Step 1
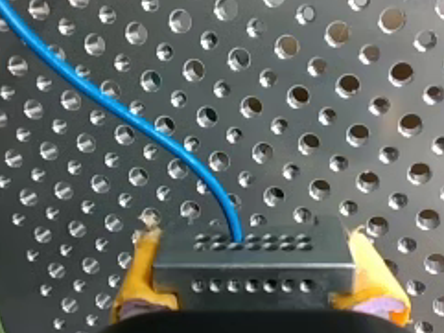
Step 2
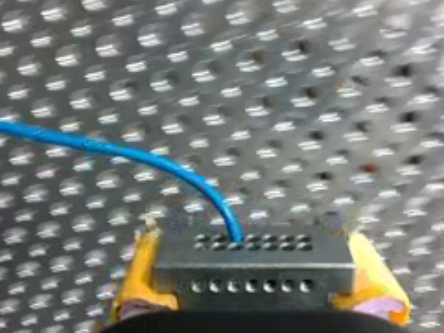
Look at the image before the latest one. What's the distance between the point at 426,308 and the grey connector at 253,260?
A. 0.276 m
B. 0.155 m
B.
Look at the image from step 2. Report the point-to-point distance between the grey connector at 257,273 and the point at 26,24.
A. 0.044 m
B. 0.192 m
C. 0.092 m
B.
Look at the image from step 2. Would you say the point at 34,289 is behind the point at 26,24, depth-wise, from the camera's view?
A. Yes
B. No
A.
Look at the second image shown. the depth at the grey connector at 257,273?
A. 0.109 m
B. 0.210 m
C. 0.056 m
A.
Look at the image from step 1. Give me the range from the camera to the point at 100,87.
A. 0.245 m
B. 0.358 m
A.
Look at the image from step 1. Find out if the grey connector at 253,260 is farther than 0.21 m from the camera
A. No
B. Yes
A.
